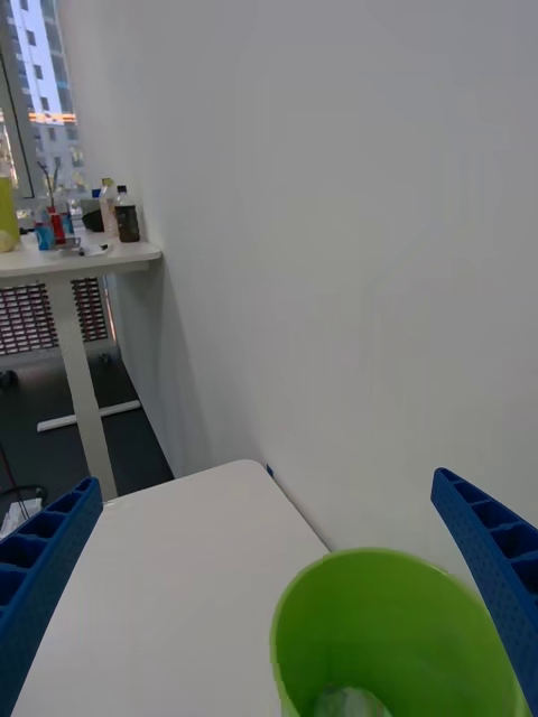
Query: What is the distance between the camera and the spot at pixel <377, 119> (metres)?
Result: From the viewpoint of this photo, the spot at pixel <377, 119> is 0.407 m away.
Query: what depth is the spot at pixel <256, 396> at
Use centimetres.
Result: The range from the camera to the spot at pixel <256, 396> is 83.7 cm.
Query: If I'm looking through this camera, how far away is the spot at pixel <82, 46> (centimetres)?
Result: The depth of the spot at pixel <82, 46> is 188.1 cm.
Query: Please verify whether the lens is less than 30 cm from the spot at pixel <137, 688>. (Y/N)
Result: N.
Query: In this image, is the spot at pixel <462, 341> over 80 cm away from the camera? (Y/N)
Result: N.
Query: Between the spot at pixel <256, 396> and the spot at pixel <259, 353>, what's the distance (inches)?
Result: The 3D distance between the spot at pixel <256, 396> and the spot at pixel <259, 353> comes to 3.9 in.
